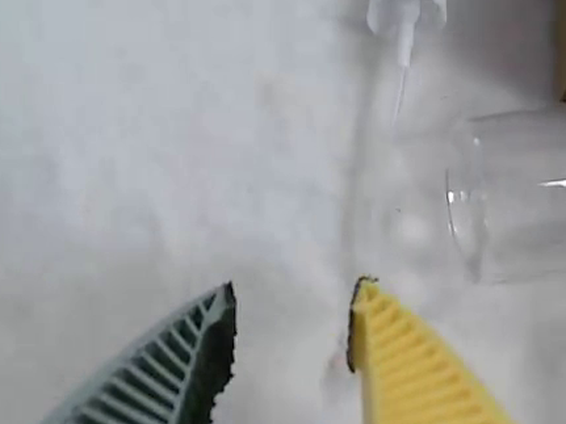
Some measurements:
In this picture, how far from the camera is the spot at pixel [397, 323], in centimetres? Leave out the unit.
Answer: 12.5
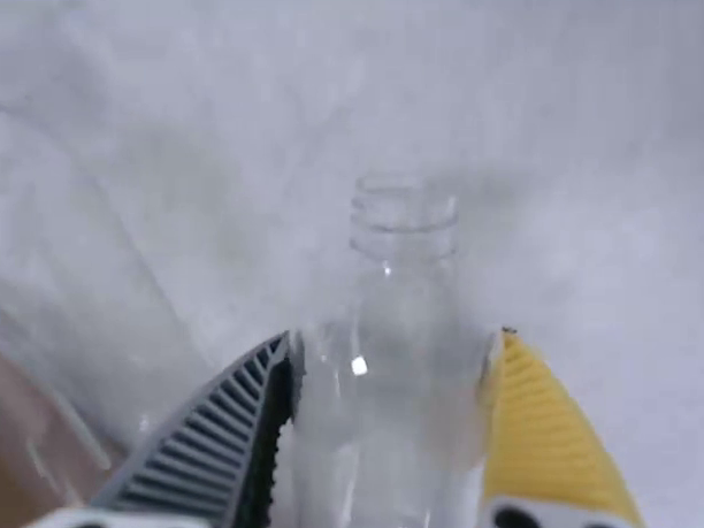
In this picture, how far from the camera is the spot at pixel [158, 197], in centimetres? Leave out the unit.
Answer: 12.2
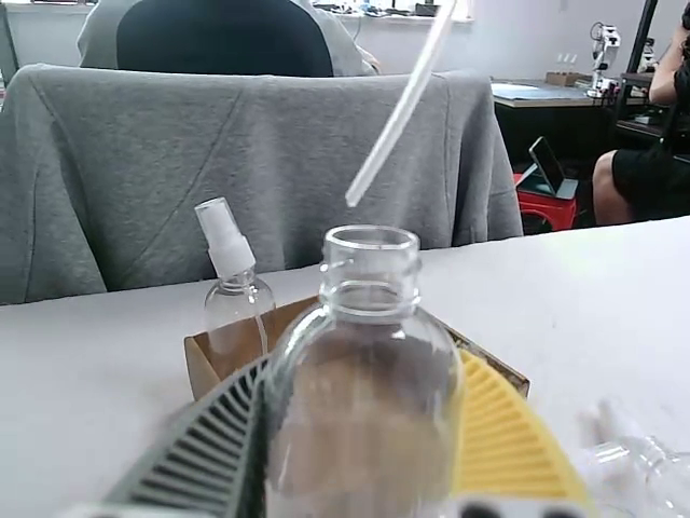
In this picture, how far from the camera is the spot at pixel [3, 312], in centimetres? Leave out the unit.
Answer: 47.8
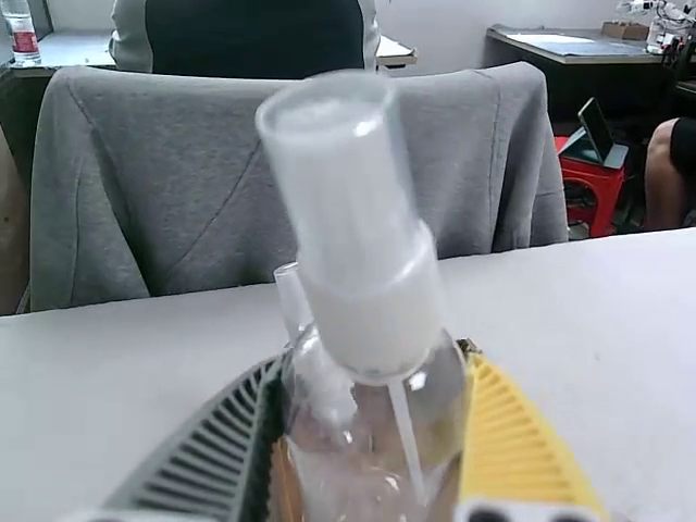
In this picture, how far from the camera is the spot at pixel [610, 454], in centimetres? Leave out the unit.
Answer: 31.7
